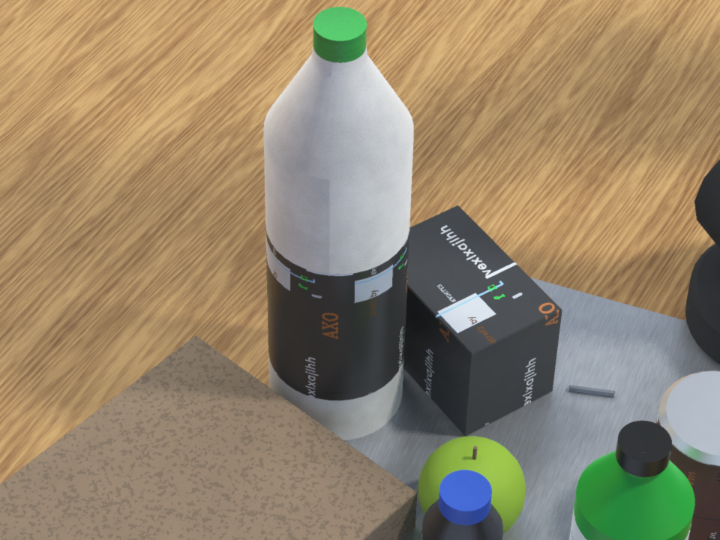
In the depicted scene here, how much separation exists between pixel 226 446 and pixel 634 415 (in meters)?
0.273

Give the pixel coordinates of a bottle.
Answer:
(338, 233)

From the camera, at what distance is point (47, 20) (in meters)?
1.697

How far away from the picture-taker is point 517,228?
1544mm

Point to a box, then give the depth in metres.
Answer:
(475, 323), 1.368 metres

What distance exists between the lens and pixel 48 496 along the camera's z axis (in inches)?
52.08

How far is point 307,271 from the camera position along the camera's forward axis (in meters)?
1.296

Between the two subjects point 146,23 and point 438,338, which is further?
point 146,23

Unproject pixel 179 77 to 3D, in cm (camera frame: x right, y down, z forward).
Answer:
(-13.7, -14.7, 165.2)

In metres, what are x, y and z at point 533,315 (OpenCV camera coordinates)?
(0.110, 0.029, 1.374)

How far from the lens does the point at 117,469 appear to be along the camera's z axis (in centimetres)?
133.8

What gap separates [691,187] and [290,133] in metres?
0.437

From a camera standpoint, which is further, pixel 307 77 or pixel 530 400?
pixel 530 400

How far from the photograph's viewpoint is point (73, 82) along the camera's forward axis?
164.7 cm

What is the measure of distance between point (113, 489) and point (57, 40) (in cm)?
47.9

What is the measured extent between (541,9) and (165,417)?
0.530m

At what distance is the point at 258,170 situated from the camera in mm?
1582

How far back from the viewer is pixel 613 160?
5.231 feet

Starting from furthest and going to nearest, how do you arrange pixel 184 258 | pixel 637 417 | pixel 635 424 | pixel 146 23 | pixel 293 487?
pixel 146 23, pixel 184 258, pixel 637 417, pixel 293 487, pixel 635 424
